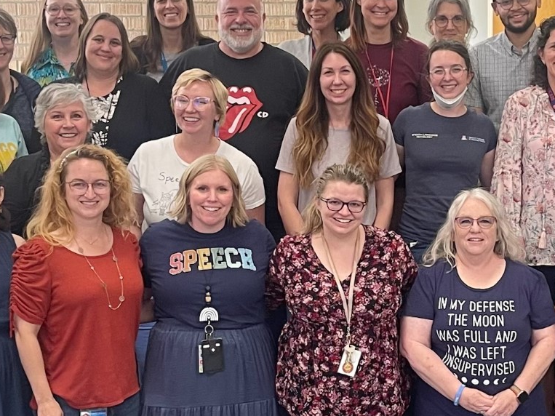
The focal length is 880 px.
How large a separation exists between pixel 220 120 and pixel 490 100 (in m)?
1.20

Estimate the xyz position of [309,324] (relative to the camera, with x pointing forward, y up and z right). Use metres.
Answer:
(2.83, -0.37, 0.11)

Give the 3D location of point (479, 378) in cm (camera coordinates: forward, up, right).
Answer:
(276, -53, 64)

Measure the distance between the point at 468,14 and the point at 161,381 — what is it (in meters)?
2.24

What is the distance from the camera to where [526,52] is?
3670 mm

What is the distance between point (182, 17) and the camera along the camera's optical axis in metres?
4.16

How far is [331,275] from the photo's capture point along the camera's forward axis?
2807mm

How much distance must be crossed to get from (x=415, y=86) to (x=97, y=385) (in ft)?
5.92

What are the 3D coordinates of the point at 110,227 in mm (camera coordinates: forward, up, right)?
(2915, -59, -534)

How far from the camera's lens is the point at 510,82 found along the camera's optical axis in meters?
3.65

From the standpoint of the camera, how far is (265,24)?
21.6ft

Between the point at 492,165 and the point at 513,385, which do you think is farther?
the point at 492,165

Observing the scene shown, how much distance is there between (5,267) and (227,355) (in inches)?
29.9

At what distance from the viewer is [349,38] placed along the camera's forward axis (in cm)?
386

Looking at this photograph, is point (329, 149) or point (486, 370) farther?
point (329, 149)

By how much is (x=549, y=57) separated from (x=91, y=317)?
1.88m

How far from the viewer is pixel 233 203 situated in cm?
289

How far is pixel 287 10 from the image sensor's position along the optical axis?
6.55 m

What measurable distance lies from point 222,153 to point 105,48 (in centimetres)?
76

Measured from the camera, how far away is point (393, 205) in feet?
11.5
